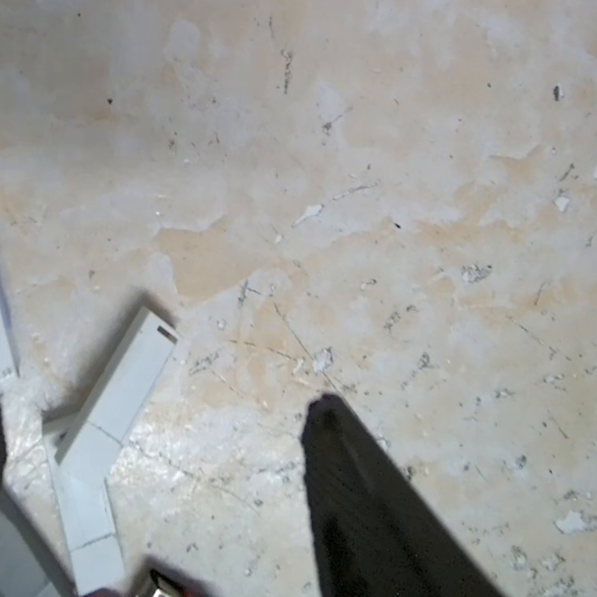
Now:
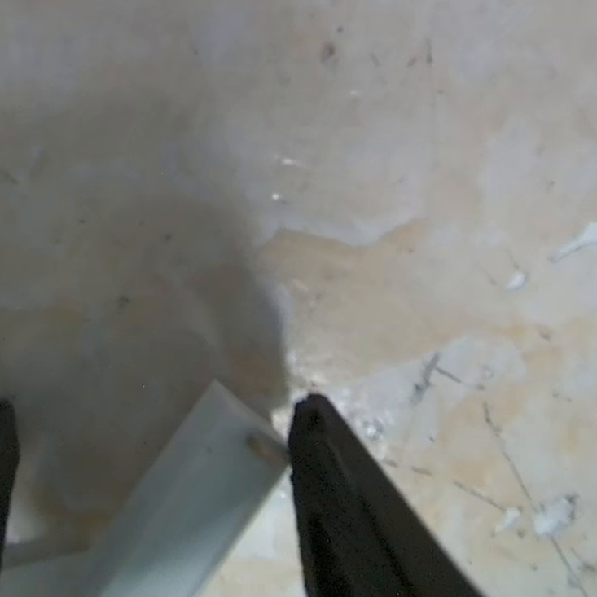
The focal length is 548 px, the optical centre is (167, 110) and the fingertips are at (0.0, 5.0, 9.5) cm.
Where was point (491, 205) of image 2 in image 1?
[259, 204]
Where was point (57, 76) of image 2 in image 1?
[50, 170]
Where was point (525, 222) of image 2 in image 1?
[277, 210]
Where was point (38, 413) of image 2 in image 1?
[55, 336]
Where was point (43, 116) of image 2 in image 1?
[46, 189]
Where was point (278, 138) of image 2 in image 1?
[154, 186]
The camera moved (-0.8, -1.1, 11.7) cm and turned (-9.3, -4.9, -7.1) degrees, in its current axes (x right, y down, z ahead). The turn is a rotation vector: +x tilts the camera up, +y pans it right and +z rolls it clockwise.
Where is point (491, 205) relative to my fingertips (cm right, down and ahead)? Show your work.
Match in image 1: (259, 204)
Lens distortion: small
Corrected for the turn = (259, 204) rotated by (9.3, 4.9, 7.1) degrees = (299, 129)
Shift in x = 299 - 491 = -192 px
Pixels from centre = 299 - 167 = 132 px
Depth = (focal length · move right - pixels from centre · move ahead) / shift = (548 · (-0.8) - 132 · 11.7) / (-192) = (-438.4 - 1544.4) / (-192) = -1982.8 / (-192) = 10.3 cm
Right of the camera = (x - centre x) · depth / focal length = (491 - 167) · 10.3 / 548 = 6.1 cm
Down from the camera = (y - centre y) · depth / focal length = (205 - 110) · 10.3 / 548 = 1.8 cm
From the fingertips = (right, down, depth) - fingertips = (6.1, 1.8, 10.3) - (0.0, 5.0, 9.5) = (6.1, -3.2, 0.8) cm
Between the fingers? no
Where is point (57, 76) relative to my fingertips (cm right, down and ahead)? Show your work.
Match in image 1: (50, 170)
Lens distortion: small
Corrected for the turn = (50, 170) rotated by (9.3, 4.9, 7.1) degrees = (98, 69)
Shift in x = 98 - 57 = 41 px
Pixels from centre = 98 - 167 = -69 px
Depth = (focal length · move right - pixels from centre · move ahead) / shift = (548 · (-0.8) - (-69) · 11.7) / 41 = (-438.4 - (-807.3)) / 41 = 368.9 / 41 = 9.0 cm
Right of the camera = (x - centre x) · depth / focal length = (57 - 167) · 9.0 / 548 = -1.8 cm
Down from the camera = (y - centre y) · depth / focal length = (76 - 110) · 9.0 / 548 = -0.6 cm
From the fingertips = (right, down, depth) - fingertips = (-1.8, -0.6, 9.0) - (0.0, 5.0, 9.5) = (-1.8, -5.6, -0.5) cm
Between the fingers? no
